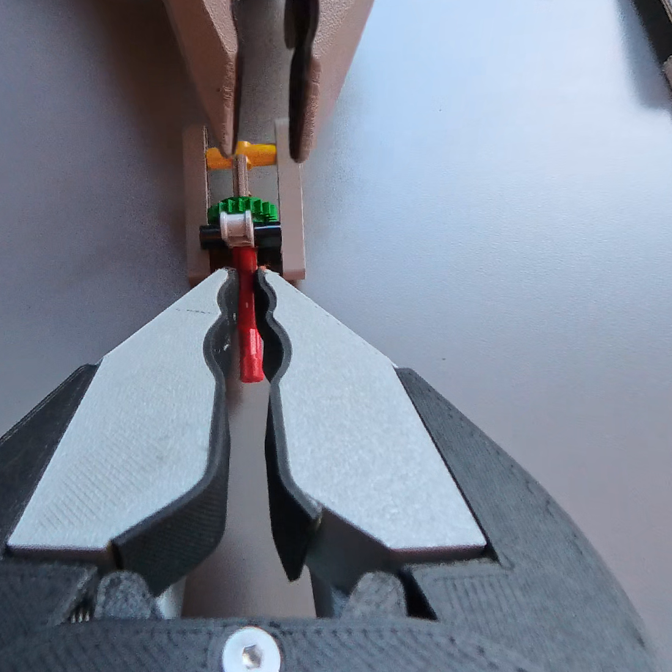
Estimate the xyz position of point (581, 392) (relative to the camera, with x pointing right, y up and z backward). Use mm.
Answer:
(75, -18, -176)

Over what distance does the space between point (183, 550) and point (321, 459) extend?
0.080 feet

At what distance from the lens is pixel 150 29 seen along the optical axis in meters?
0.20

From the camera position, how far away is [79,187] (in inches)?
6.84

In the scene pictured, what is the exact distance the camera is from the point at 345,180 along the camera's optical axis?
0.19m

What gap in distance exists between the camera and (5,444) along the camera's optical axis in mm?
71

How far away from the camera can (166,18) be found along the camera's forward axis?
0.21 metres

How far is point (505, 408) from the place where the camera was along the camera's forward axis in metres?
0.17

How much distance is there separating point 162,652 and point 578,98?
240 millimetres

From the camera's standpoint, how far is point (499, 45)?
0.731ft

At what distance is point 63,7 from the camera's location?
0.658 ft

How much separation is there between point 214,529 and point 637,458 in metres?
0.14

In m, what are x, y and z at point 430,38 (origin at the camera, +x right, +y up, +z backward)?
(0.038, 0.129, -0.220)

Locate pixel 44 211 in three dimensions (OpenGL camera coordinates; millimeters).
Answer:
(-111, 47, -168)

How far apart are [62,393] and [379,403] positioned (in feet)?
0.19

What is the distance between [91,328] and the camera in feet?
0.52

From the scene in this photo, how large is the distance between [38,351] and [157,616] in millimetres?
130
